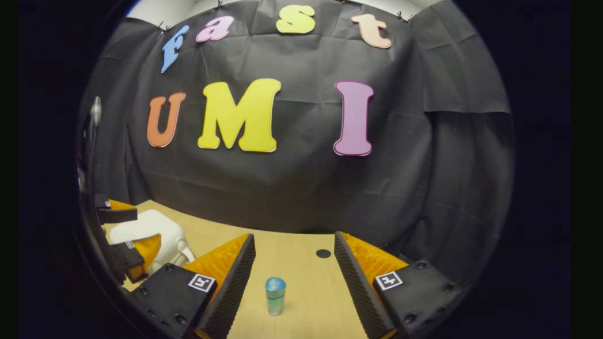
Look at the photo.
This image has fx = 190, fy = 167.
How far from the camera would you say the spot at (225, 206) is? Round it.
=> 71 centimeters.
How far from the camera would you say the spot at (160, 116) is? Round it.
=> 72 centimeters, roughly.
Does the spot at (171, 206) or the spot at (217, 274) sit farther from the camera?
=> The spot at (171, 206) sits farther back.
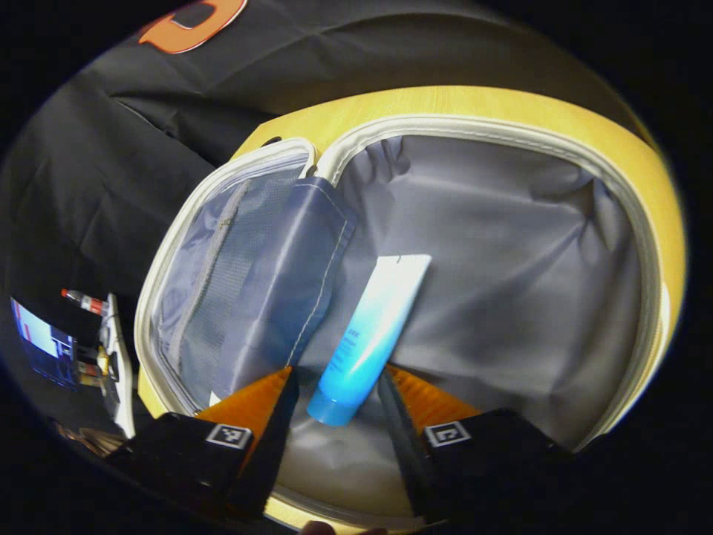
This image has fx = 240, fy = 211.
How far from the camera would you say the white-and-blue tube at (368, 338) is? Round it.
=> 13 centimeters.
How far from the camera would you say the spot at (157, 328) is? Round it.
=> 20 centimeters, roughly.
Does the spot at (486, 203) or the suitcase at (507, 130) sit farther from the camera?
=> The spot at (486, 203) sits farther back.
